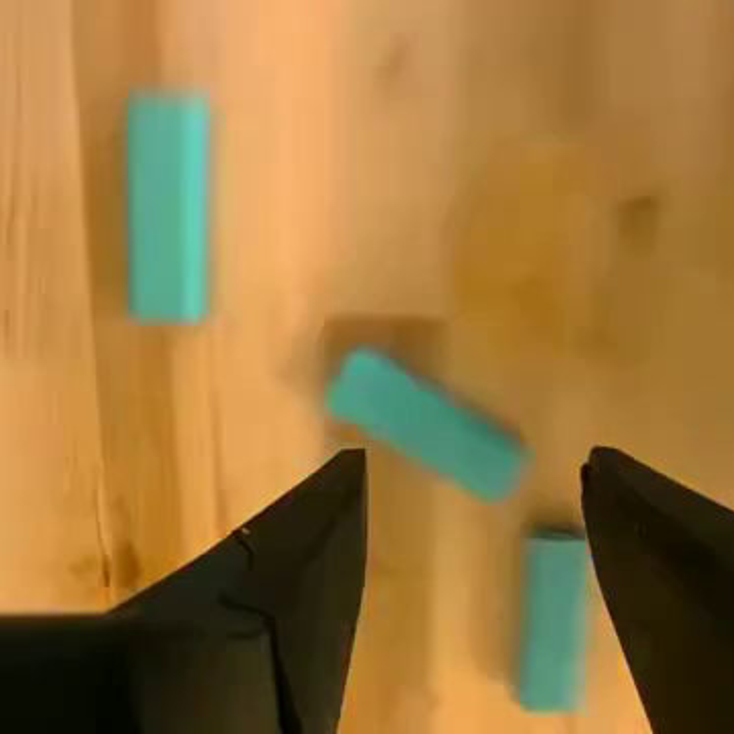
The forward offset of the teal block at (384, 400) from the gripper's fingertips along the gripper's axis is 13.5 centimeters.
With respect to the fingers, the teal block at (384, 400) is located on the left.
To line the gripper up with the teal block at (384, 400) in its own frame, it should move 2.5 centimeters left and 4.3 centimeters down.
